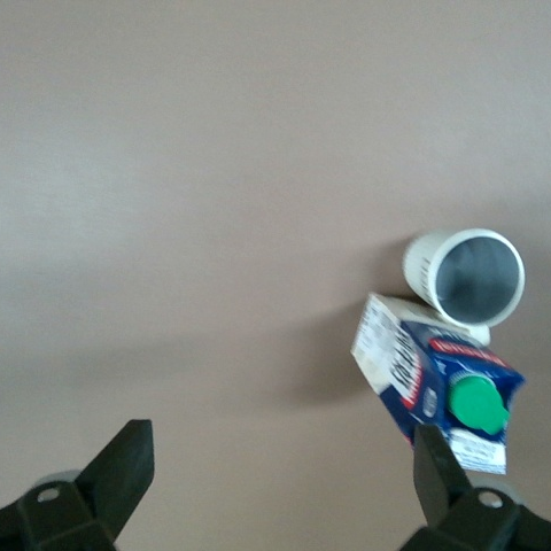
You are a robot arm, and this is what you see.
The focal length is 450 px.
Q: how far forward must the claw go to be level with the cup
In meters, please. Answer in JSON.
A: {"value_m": 0.271}
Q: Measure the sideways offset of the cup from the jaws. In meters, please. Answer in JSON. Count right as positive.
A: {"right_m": 0.169}
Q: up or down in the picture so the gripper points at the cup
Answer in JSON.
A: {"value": "up"}
